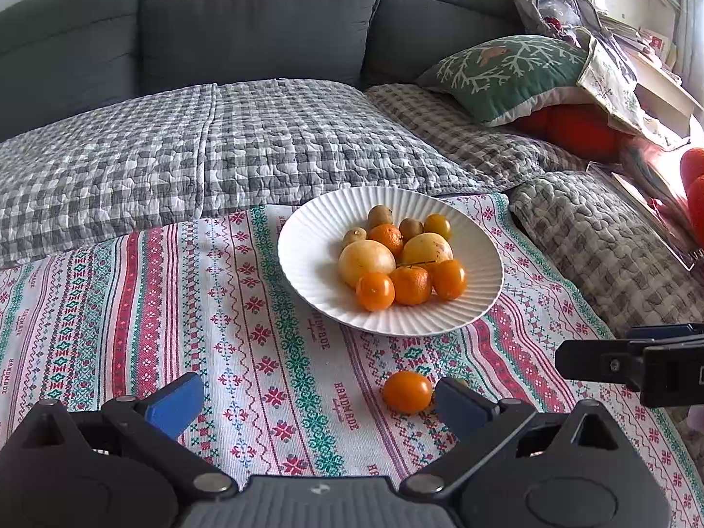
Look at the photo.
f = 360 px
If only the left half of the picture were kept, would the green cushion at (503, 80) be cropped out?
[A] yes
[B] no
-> A
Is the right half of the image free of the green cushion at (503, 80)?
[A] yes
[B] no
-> B
